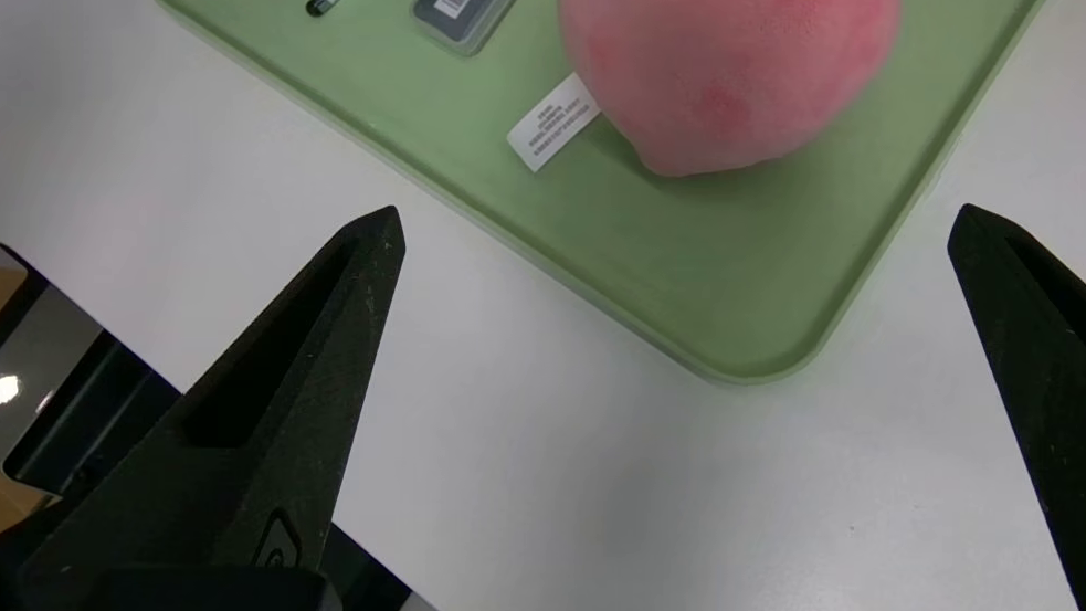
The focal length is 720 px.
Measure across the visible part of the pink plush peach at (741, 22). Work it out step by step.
Physical span ≈ 12.0 cm
Edges: (560, 22), (897, 22)
Apparent span = 897 - 560 = 337 px
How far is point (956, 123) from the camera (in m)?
0.29
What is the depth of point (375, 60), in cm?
33.9
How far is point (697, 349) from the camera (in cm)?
29.4
